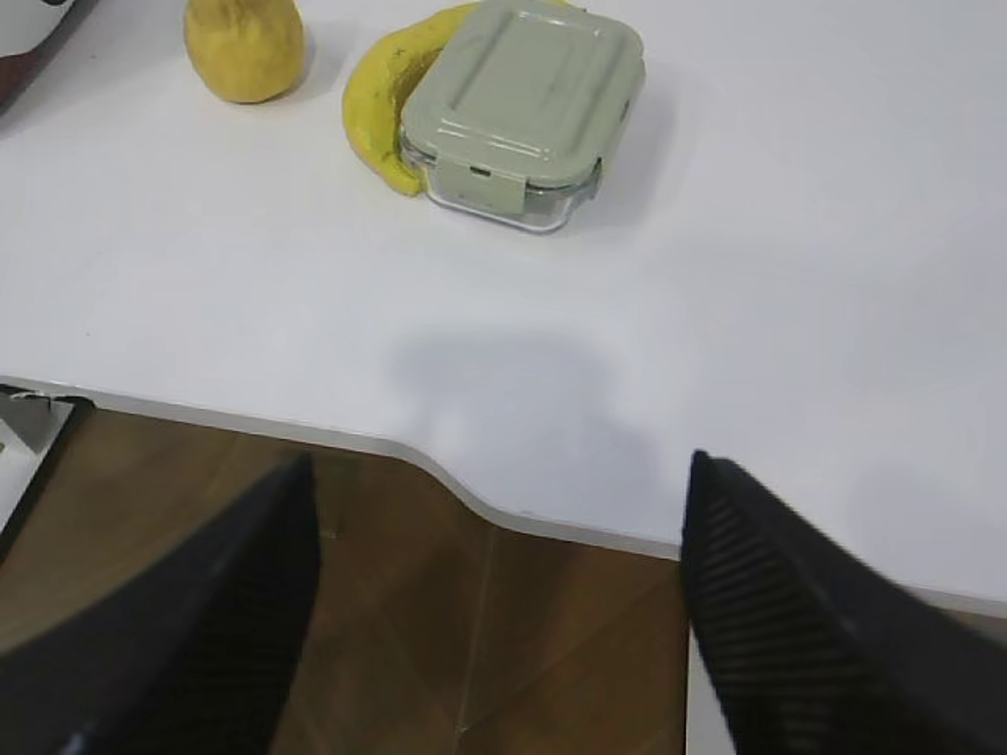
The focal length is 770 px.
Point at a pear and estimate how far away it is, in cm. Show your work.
Location: (243, 43)
Edges: (188, 51), (304, 51)
Size in the image = 304 - 188 = 116 px
Actual size ~ 6.3 cm
Depth = focal length * actual size / size in the image = 770 * 6.3 / 116 = 41.8 cm
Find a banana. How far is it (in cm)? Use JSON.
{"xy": [394, 66], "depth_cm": 43.5}
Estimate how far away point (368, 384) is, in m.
0.356
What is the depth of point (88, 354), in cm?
35.6
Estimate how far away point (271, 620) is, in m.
0.100
